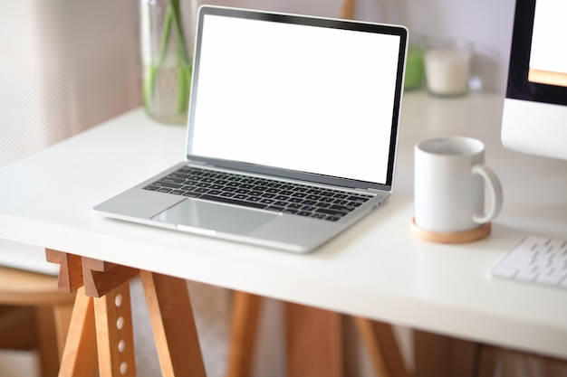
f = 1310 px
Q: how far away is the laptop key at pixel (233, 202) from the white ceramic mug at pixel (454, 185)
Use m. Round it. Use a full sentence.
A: Going straight from the white ceramic mug at pixel (454, 185) to the laptop key at pixel (233, 202) covers 0.3m.
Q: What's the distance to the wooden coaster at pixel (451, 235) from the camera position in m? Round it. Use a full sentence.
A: The wooden coaster at pixel (451, 235) is at a depth of 1.4m.
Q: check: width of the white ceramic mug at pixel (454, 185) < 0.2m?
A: Yes.
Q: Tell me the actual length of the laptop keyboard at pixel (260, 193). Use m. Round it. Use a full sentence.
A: A ruler laid along the laptop keyboard at pixel (260, 193) would read about 0.3m.
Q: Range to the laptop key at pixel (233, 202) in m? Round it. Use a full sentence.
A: The distance between the lens and the laptop key at pixel (233, 202) is 1.5m.
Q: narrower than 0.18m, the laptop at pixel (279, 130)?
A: No.
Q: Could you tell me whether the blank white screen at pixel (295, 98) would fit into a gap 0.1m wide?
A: No.
